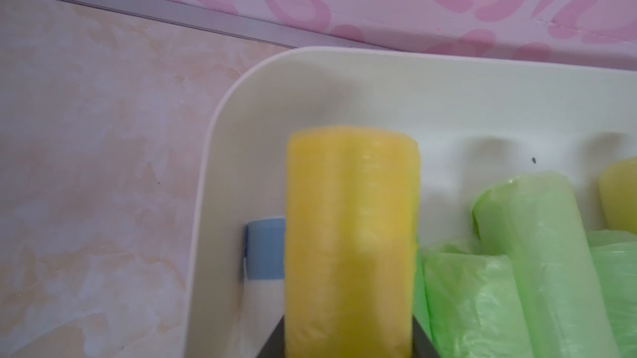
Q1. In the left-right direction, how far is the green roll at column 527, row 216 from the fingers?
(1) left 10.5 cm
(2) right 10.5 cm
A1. (2) right 10.5 cm

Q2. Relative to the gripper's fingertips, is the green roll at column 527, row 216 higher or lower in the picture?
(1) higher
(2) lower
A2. (1) higher

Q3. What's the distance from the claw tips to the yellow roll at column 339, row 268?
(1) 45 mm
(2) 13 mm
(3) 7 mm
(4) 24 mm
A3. (1) 45 mm

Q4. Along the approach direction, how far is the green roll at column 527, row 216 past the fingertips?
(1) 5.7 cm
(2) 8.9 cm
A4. (1) 5.7 cm

